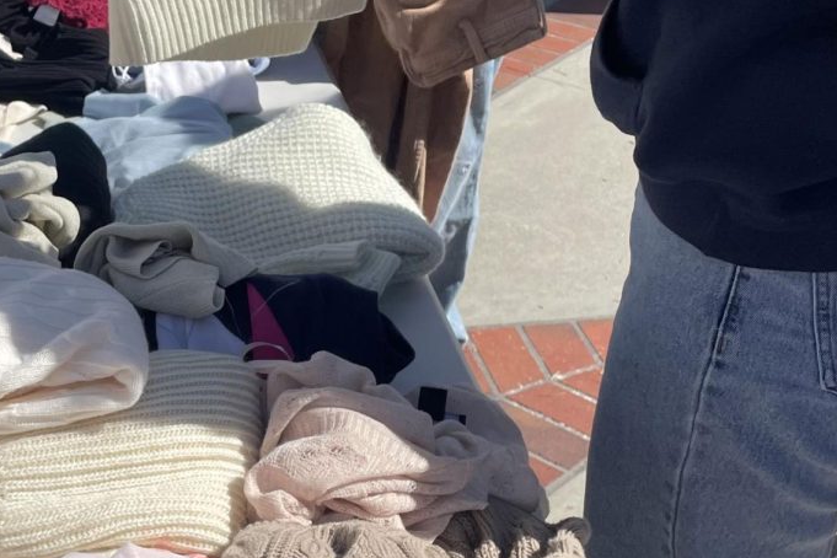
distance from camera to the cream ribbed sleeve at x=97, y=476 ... 1.7 m
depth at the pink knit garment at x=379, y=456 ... 1.7 m
